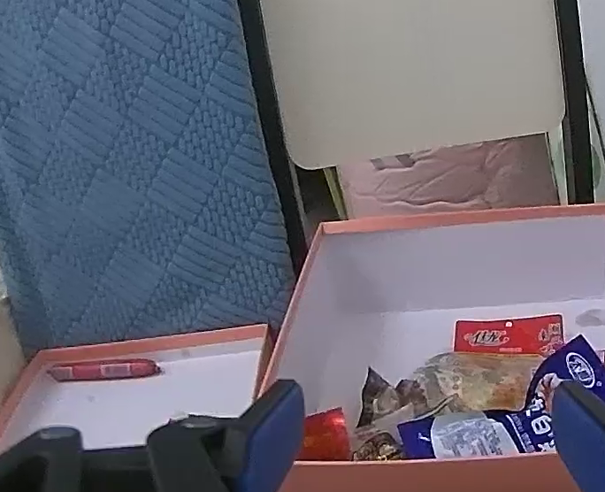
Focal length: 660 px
[request] Work out how far the point at (325, 109) is from the camera's viewpoint.
[reply] around 63.3 cm
[request] distance from camera to the point at (509, 254)?
[reply] around 60.2 cm
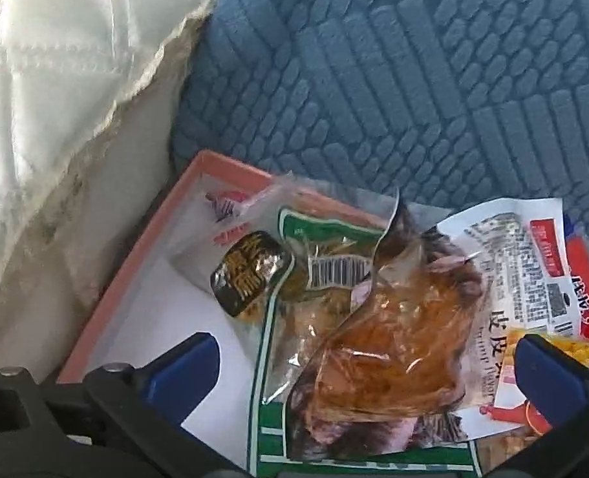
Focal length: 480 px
[request] Work out how far the point at (34, 137) is from the camera's viewpoint.
[reply] around 13.3 cm
[request] distance from camera to the point at (295, 398)?
[reply] around 18.1 cm
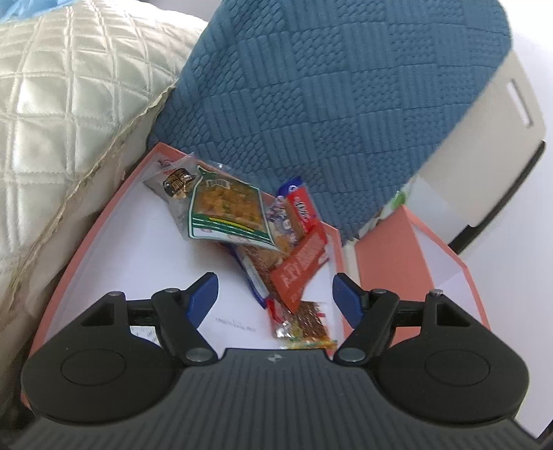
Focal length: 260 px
[request] Work out how far the point at (172, 151) is from the camera's viewpoint.
[reply] around 32.7 cm
[request] distance from camera to the point at (473, 62)?
[reply] around 23.9 cm
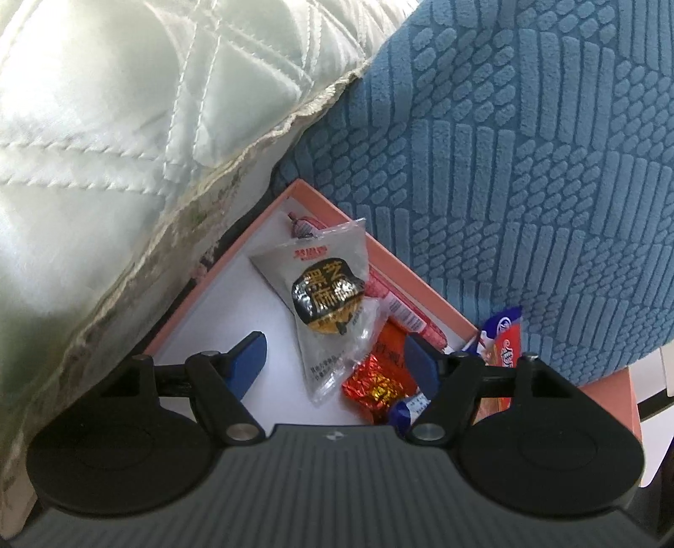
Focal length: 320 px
[request] Work out how far the point at (456, 412) is from the camera's viewpoint.
[reply] around 6.6 cm
[request] distance from camera to the point at (478, 377)?
[reply] around 8.2 cm
